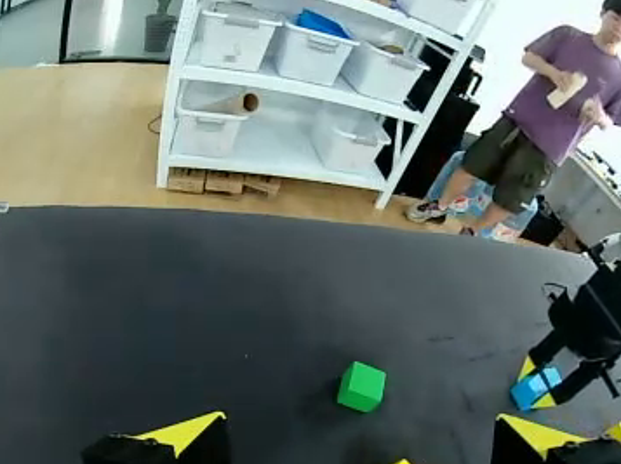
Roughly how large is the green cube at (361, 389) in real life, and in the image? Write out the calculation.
Physical span ~ 4.2 cm
Opposite edges: (354, 411), (369, 365)
Apparent span = sqrt((369 - 354)**2 + (411 - 365)**2) = 48 px
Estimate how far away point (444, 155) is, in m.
1.886
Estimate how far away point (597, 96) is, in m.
1.110
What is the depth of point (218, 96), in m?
1.302
